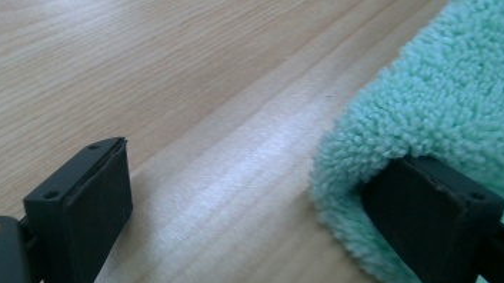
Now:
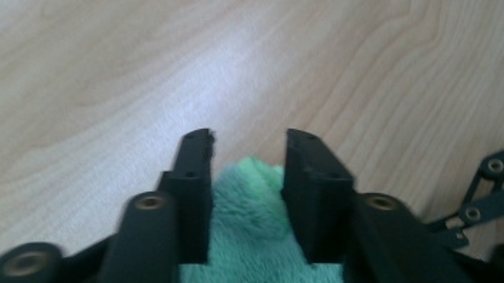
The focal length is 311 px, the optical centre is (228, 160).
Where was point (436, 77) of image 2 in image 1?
out of view
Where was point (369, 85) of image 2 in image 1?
out of view
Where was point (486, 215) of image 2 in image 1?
moved
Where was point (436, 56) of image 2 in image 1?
out of view
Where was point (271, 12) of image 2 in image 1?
out of view
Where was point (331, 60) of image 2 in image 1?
out of view
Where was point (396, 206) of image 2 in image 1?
on the gripper
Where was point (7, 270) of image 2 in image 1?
on the gripper
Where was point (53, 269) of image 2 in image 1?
on the gripper
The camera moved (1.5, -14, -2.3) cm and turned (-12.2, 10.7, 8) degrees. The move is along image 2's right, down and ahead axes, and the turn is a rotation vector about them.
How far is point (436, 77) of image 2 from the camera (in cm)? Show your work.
Same point in image 1: out of view, so can't triangulate
Estimated depth ≈ 20.4 cm
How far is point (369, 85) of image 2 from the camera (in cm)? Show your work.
Same point in image 1: out of view, so can't triangulate
Estimated depth ≈ 19.3 cm
